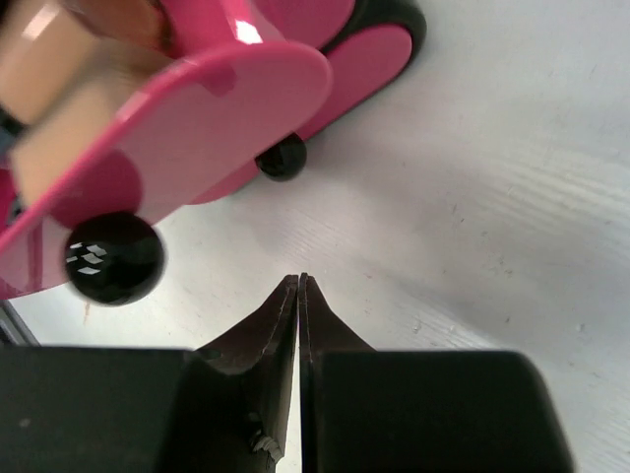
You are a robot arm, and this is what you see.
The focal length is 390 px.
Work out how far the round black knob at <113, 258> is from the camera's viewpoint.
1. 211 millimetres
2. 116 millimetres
2
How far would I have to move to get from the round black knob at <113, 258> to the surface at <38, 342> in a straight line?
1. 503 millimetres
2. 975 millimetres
1
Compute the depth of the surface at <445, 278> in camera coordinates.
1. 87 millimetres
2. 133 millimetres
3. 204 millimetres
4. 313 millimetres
3
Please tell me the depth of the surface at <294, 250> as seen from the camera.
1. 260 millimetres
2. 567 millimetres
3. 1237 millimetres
1
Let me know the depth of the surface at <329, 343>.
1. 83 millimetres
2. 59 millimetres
1
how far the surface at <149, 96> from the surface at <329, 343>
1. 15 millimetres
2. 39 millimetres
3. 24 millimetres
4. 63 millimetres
4
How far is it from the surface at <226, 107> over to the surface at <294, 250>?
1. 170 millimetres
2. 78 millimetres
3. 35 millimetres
1
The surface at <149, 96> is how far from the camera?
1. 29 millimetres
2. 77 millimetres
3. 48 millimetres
2
